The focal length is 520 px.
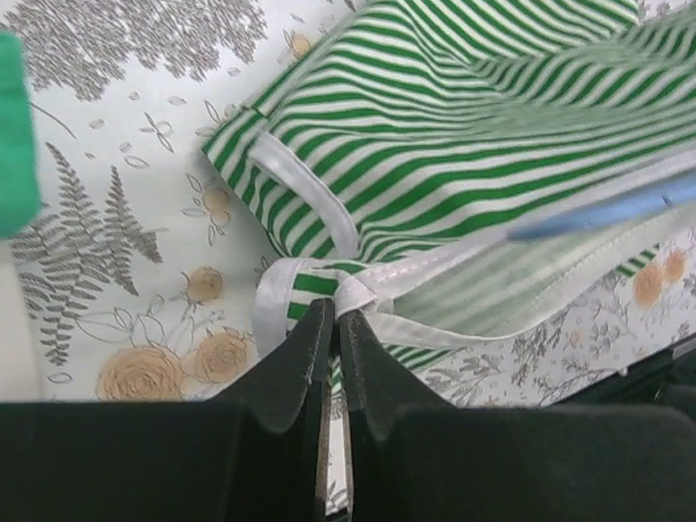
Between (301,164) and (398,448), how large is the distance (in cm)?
17.5

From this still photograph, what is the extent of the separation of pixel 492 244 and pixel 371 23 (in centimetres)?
13.9

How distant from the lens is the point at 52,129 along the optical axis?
0.731ft

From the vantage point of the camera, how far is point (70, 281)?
23.3cm

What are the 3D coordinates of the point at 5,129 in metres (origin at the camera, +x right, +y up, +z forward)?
(-0.084, 0.032, 0.124)

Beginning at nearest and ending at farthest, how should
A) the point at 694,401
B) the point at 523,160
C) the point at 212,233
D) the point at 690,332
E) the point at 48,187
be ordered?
the point at 523,160 < the point at 48,187 < the point at 212,233 < the point at 694,401 < the point at 690,332

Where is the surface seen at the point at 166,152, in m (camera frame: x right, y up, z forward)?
(-0.088, 0.053, 0.247)

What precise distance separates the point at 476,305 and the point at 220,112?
0.164 metres

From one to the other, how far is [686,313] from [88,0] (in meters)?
0.521

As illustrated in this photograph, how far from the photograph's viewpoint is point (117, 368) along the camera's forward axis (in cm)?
24.6

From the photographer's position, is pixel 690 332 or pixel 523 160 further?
pixel 690 332

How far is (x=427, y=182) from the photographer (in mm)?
185

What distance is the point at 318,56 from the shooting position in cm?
24.4

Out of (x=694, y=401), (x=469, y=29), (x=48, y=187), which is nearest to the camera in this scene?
(x=48, y=187)

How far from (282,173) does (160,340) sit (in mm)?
113

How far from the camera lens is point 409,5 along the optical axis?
10.40 inches

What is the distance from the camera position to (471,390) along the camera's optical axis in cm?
35.8

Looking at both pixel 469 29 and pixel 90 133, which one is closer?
pixel 90 133

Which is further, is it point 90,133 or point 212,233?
point 212,233

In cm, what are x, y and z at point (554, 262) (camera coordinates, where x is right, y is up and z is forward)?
(6.8, -0.1, 17.0)

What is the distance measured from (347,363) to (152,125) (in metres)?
0.191

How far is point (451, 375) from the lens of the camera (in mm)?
347

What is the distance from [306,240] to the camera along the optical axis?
20.9 cm
